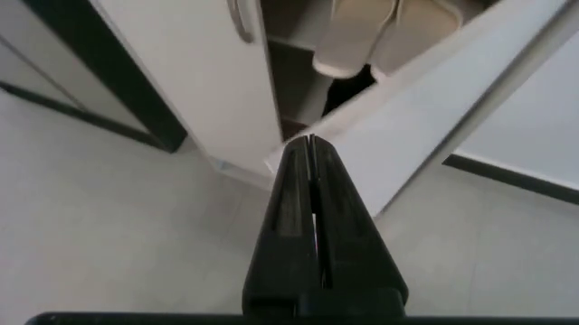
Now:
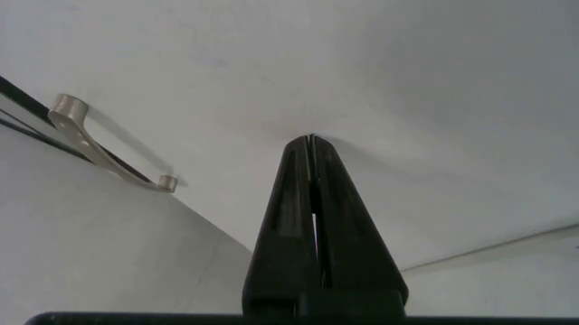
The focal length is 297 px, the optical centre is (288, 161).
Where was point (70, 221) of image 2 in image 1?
[106, 187]
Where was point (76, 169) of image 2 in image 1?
[109, 141]
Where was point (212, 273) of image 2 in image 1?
[237, 227]
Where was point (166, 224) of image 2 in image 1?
[194, 187]
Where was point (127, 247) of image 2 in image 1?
[159, 208]
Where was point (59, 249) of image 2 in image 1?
[99, 210]
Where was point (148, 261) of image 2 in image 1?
[180, 218]
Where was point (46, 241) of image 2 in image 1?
[87, 204]
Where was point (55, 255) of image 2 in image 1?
[96, 216]
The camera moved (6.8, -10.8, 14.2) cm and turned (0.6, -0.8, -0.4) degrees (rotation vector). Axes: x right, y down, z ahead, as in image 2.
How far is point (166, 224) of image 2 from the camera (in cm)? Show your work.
In image 1: (194, 187)
Lens distortion: small
With the camera's turn undone = (194, 187) rotated by (-0.6, 0.8, 0.4) degrees = (198, 189)
Parallax in y = 189 - 224 = -35 px
Pixels from centre = 189 - 161 = 28 px
Depth = (focal length · move down - pixels from centre · move ahead) / parallax = (297 · (-10.8) - 28 · 14.2) / (-35) = (-3207.6 - 397.6) / (-35) = -3605.2 / (-35) = 103.0 cm
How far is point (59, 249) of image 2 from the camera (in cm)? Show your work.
In image 1: (99, 210)
Lens distortion: small
With the camera's turn undone = (99, 210) rotated by (-0.6, 0.8, 0.4) degrees = (104, 211)
Parallax in x = 104 - 59 = 45 px
Pixels from centre = 104 - 288 = -184 px
Depth = (focal length · move right - pixels from centre · move ahead) / parallax = (297 · 6.8 - (-184) · 14.2) / 45 = (2019.6 - (-2612.8)) / 45 = 4632.4 / 45 = 102.9 cm
